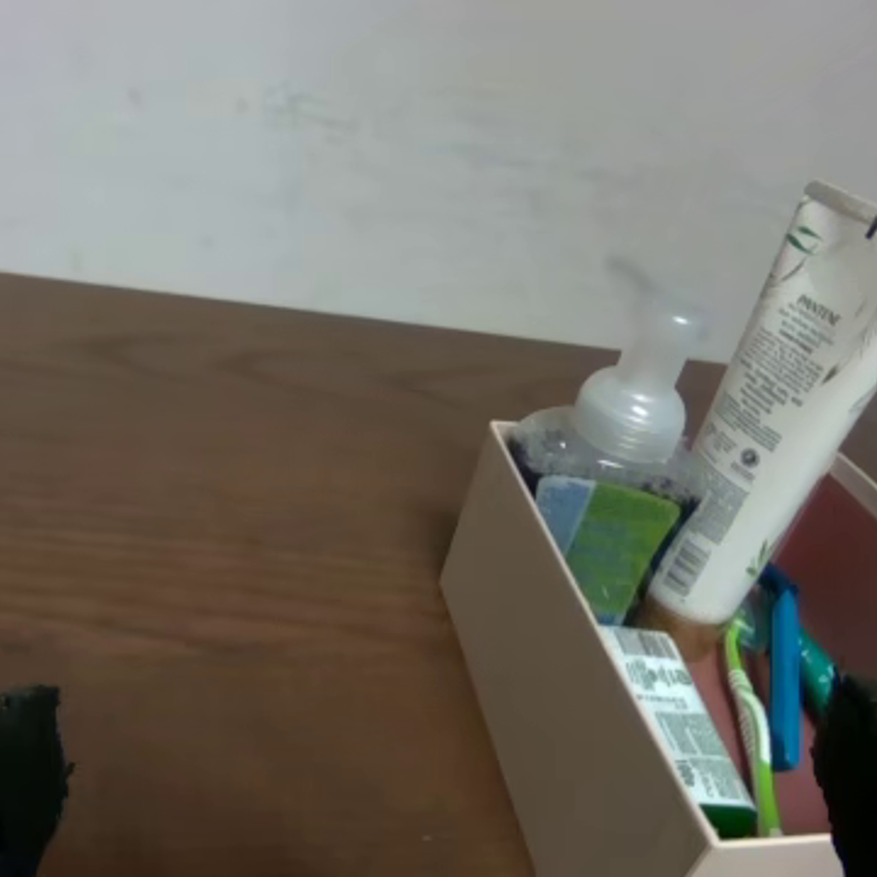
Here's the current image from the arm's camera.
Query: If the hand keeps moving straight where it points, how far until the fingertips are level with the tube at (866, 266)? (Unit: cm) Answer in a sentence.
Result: The axial distance from the jaws to the tube at (866, 266) is 21.3 centimetres.
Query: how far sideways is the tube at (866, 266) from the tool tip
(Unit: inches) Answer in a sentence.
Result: To line the gripper up with the tube at (866, 266), it needs to move 6.3 inches right.
